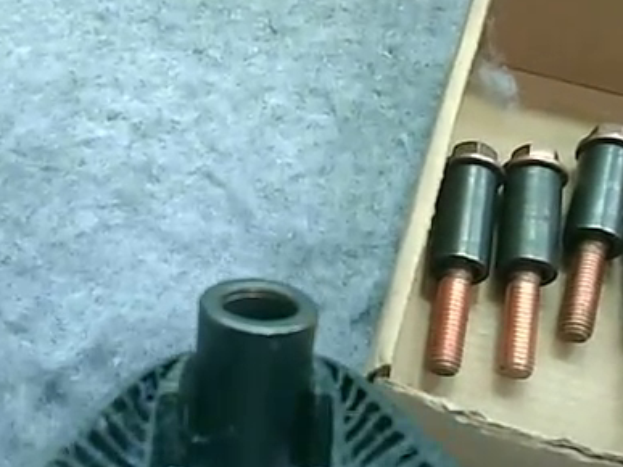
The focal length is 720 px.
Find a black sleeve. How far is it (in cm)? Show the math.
Location: (250, 405)
Edge pixels: (182, 399), (313, 403)
Span in pixels = sqrt((313 - 182)**2 + (403 - 399)**2) = 131 px
Actual span ~ 2.2 cm
Depth = focal length * actual span / span in pixels = 720 * 2.2 / 131 = 12.1 cm
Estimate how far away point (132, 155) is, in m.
0.242
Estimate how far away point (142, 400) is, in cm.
11.1
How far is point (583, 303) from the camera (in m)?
0.208
